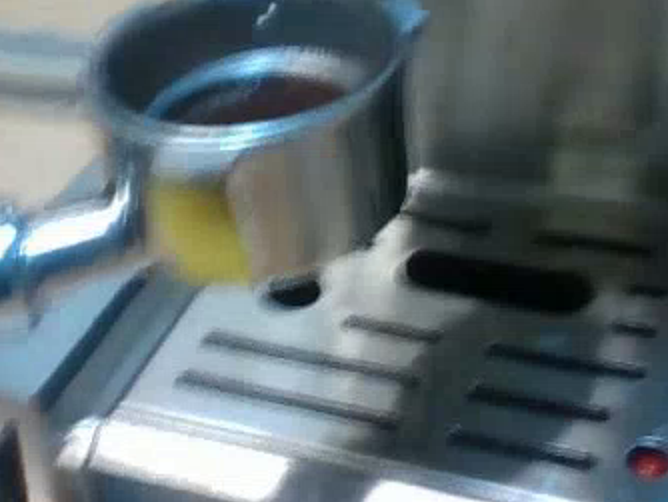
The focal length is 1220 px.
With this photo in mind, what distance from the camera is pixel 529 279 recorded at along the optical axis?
0.348 metres

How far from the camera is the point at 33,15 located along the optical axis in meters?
0.640

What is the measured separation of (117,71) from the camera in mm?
230

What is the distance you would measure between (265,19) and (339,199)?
5.2cm

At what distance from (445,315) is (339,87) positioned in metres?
0.115

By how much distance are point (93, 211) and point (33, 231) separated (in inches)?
0.46

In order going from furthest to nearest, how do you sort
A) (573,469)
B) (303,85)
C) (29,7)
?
(29,7)
(573,469)
(303,85)

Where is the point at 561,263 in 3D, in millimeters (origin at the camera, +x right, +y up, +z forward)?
(65, -3, 349)

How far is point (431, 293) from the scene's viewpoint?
34.7 centimetres

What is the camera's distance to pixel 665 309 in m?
0.329

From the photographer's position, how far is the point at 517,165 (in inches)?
14.58

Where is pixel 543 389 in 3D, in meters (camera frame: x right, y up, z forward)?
(0.053, -0.035, 0.313)

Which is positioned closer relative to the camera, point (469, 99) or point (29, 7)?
point (469, 99)

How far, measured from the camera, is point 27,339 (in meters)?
0.366

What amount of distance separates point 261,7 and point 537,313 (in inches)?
5.23

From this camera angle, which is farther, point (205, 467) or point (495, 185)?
point (495, 185)

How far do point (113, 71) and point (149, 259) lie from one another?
0.036 m

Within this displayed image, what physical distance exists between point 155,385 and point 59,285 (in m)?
0.110

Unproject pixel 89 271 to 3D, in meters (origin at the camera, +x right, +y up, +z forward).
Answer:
(-0.046, -0.004, 0.229)

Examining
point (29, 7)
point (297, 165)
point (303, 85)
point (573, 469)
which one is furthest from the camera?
point (29, 7)

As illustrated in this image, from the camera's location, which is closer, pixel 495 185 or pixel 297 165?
pixel 297 165

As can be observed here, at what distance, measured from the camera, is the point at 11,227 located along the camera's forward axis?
227 mm

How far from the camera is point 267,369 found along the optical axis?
0.333 m
